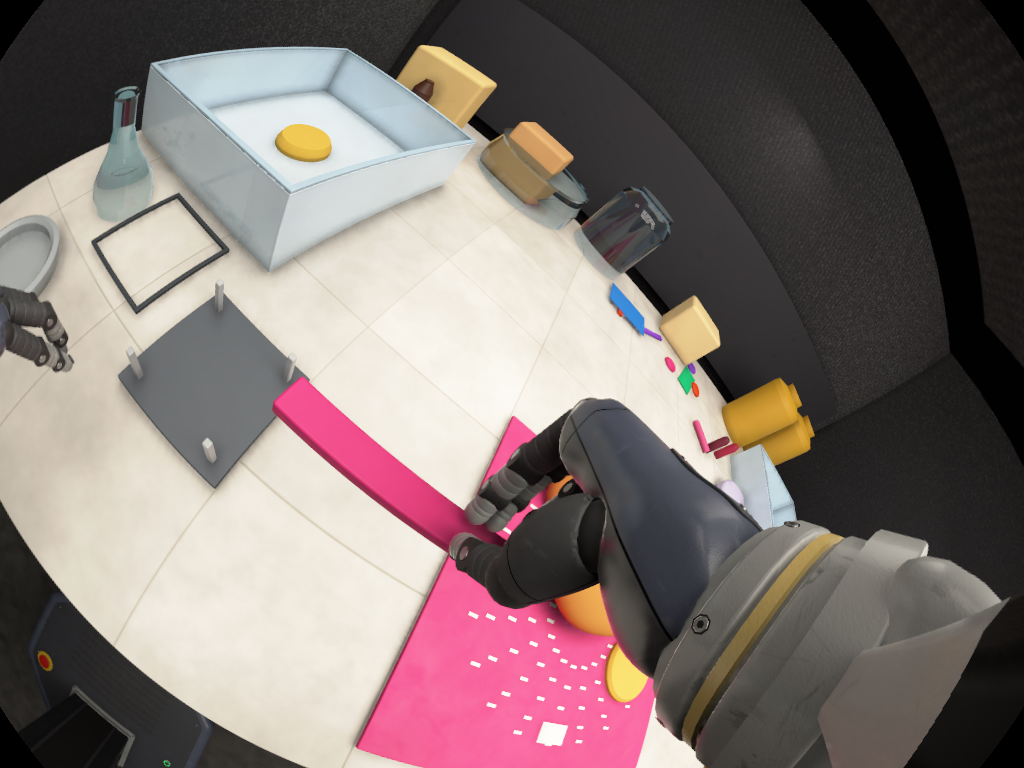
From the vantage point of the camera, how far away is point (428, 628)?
394mm

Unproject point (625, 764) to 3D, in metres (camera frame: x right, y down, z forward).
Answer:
(0.227, 0.761, 0.416)

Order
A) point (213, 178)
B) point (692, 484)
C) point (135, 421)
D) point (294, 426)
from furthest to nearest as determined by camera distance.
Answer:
point (213, 178), point (135, 421), point (294, 426), point (692, 484)

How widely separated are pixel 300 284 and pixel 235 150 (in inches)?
9.81

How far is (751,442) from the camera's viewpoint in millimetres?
1559

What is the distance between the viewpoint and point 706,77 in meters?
1.046

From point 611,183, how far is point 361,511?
1660 mm

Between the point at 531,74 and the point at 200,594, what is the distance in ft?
6.426

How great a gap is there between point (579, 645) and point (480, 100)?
1.534 metres

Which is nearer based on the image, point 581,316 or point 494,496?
point 494,496

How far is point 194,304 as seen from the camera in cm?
37.4

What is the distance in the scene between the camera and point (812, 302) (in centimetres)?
149.6

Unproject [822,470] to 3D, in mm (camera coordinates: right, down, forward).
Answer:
(2037, 568, 1737)

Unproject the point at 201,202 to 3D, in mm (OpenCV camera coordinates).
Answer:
(-550, -322, 422)

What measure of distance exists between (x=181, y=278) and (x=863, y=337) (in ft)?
9.212

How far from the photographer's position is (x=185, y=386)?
32.3cm

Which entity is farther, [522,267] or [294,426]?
[522,267]

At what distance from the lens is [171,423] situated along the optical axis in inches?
11.63

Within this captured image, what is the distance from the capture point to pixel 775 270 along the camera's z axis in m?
1.494

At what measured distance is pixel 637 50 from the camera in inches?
42.20

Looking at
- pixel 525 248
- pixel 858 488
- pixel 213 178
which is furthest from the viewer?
pixel 858 488

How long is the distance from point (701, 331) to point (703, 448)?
0.499m

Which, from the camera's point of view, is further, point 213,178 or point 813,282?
point 813,282
